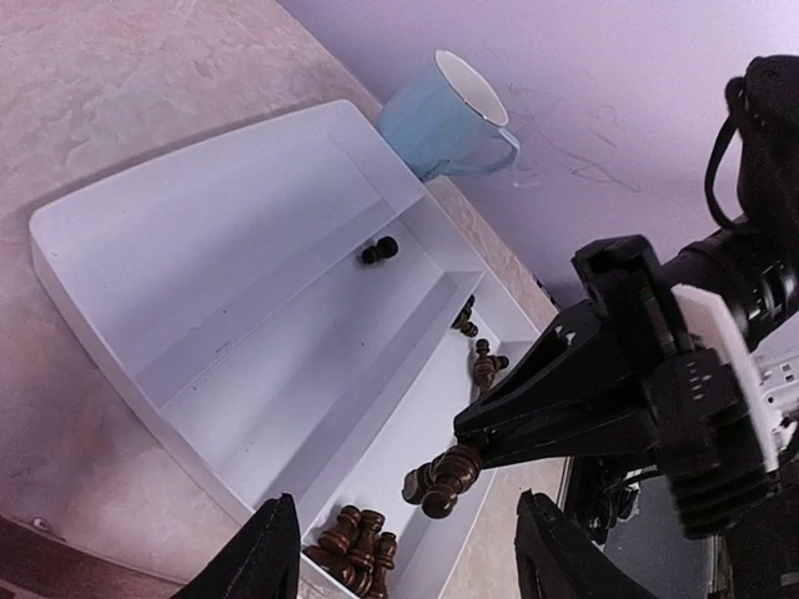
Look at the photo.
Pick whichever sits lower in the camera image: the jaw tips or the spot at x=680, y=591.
The spot at x=680, y=591.
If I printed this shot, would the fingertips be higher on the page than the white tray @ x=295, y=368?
No.
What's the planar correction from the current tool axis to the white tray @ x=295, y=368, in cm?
Left by 6.0 centimetres, down by 5.4 centimetres.
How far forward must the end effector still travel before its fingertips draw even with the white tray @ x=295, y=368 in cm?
About 13.8 centimetres.
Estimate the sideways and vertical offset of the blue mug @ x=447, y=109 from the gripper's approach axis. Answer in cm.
Right by 3.4 centimetres, up by 8.0 centimetres.
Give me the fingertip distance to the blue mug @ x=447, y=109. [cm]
About 28.5 centimetres.
